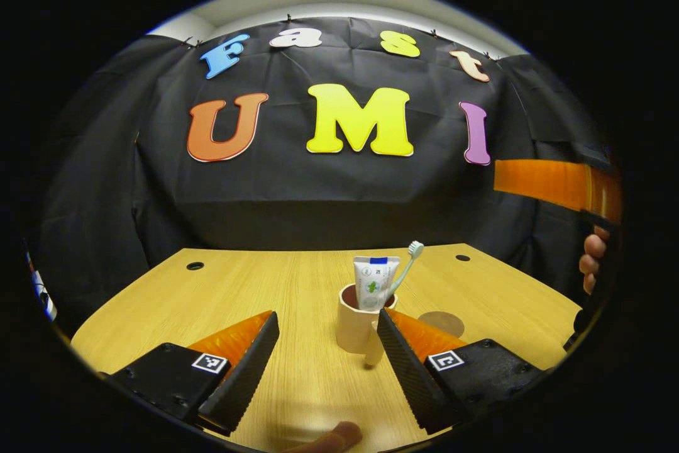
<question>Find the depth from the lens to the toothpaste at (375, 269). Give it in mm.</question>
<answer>180 mm</answer>
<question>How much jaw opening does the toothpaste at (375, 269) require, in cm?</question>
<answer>3.5 cm</answer>
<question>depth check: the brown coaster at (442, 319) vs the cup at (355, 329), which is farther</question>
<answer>the brown coaster</answer>
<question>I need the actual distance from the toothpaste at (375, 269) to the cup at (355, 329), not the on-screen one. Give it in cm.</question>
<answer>9.5 cm</answer>
